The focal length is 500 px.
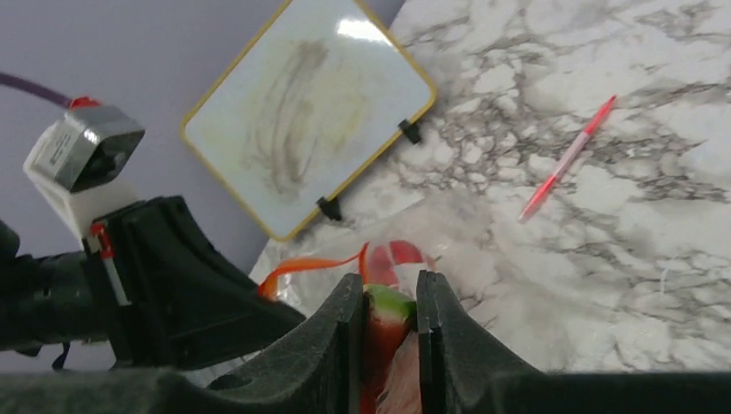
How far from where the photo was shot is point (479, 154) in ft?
1.744

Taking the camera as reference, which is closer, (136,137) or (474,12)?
(136,137)

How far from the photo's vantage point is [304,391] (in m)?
0.067

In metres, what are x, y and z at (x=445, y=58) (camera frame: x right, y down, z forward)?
(0.106, -0.194, 0.647)

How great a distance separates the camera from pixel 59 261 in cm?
31.5

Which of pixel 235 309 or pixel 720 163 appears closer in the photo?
pixel 235 309

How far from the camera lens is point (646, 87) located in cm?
42.3

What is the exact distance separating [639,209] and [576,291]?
8.4 cm

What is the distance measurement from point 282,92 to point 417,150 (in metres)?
0.185

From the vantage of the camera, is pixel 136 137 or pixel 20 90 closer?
pixel 136 137

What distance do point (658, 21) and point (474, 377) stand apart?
0.496m

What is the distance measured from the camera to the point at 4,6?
567mm

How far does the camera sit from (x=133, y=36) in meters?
0.637

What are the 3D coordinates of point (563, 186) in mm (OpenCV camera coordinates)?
(182, -19, 441)

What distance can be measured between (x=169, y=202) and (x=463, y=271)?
0.915ft

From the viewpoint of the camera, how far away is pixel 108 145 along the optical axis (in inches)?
11.07

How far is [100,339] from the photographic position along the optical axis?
31.3 centimetres

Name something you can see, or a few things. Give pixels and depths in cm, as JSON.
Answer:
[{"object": "short pink stick", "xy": [568, 159], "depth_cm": 44.2}]
